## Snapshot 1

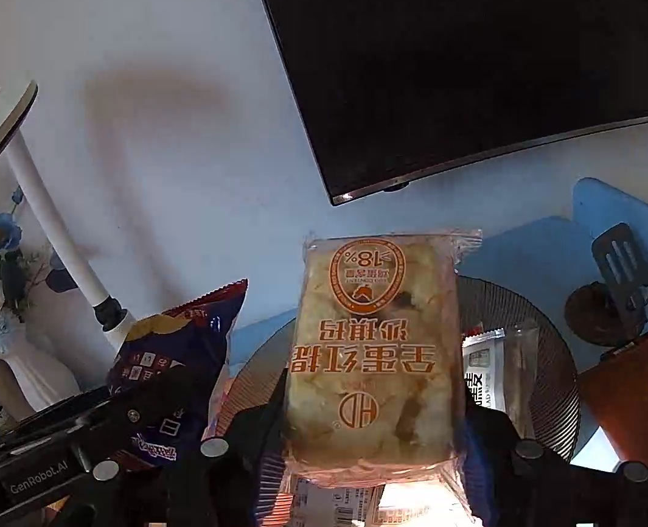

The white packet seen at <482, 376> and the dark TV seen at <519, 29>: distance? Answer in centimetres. 32 cm
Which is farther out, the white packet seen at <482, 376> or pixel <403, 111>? pixel <403, 111>
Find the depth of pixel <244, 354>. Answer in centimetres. 47 cm
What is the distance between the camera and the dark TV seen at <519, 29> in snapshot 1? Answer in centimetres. 27 cm
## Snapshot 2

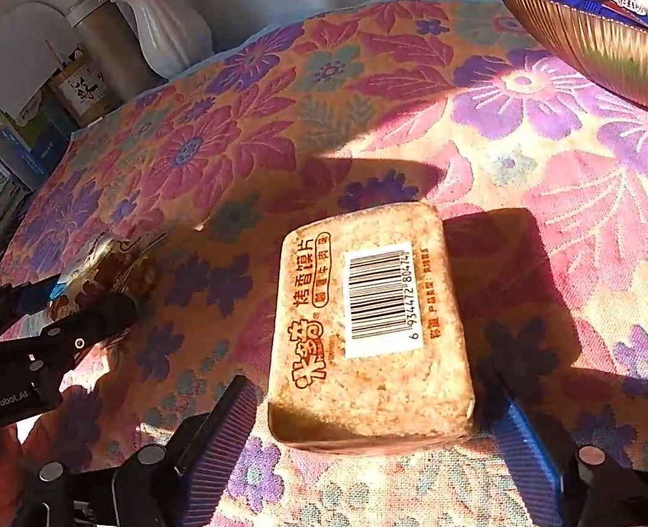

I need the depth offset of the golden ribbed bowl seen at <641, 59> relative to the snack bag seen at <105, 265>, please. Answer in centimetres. -7 cm
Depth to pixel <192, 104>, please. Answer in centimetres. 35 cm
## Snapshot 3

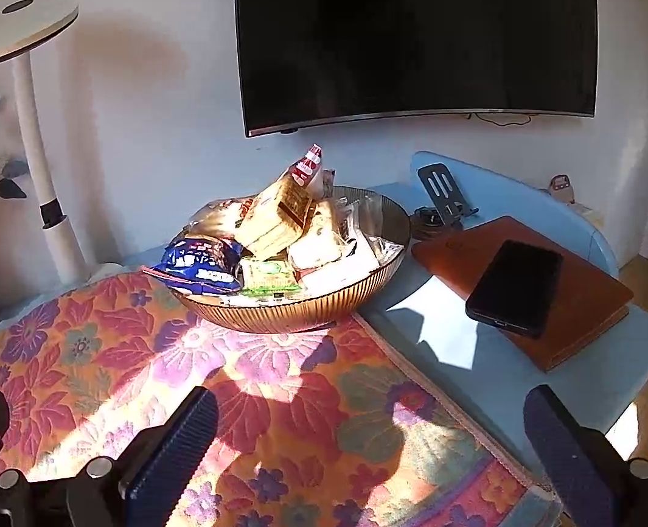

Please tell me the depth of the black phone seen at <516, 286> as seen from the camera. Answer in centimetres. 34 cm
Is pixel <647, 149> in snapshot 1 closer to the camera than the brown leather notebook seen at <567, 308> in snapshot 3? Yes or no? no
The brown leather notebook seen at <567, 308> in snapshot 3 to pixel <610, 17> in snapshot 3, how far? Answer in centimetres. 126 cm
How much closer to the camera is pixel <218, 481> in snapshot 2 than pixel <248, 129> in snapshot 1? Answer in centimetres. 32 cm
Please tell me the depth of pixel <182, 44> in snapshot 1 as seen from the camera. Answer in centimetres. 34 cm
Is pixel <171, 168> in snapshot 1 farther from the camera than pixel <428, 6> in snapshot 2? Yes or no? yes
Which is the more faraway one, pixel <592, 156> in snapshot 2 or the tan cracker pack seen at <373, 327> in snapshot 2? pixel <592, 156> in snapshot 2
